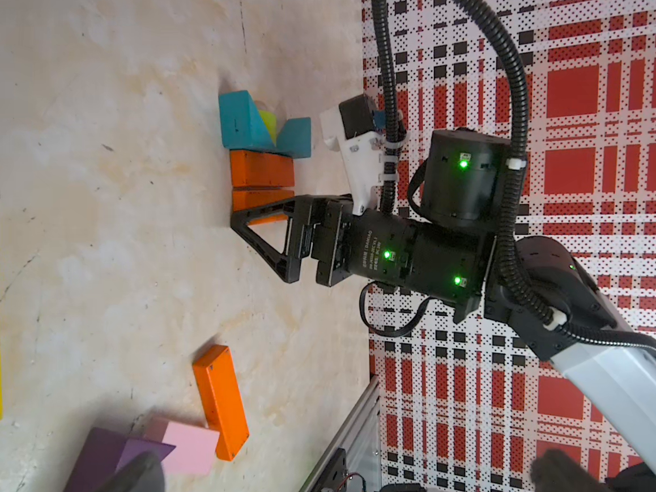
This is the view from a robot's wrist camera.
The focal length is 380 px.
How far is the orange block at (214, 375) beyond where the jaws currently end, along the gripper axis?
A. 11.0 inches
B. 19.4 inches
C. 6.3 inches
C
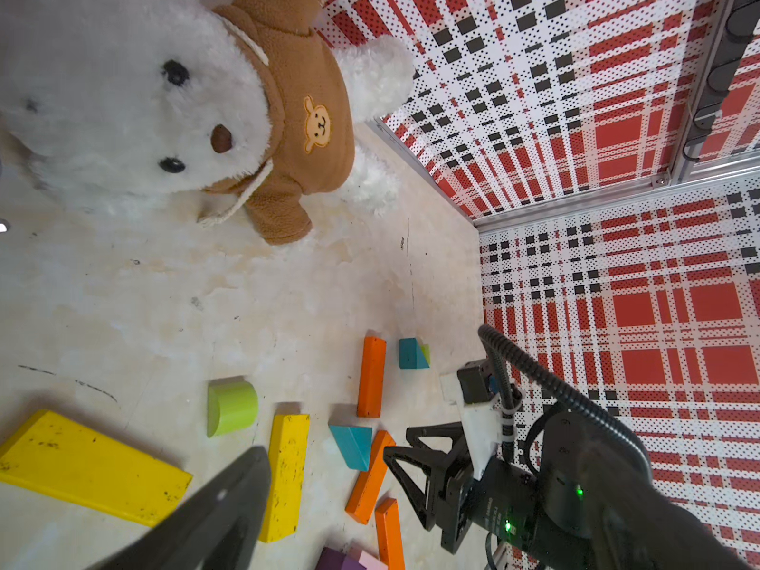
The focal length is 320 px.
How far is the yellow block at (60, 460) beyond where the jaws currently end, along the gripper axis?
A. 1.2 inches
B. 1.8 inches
B
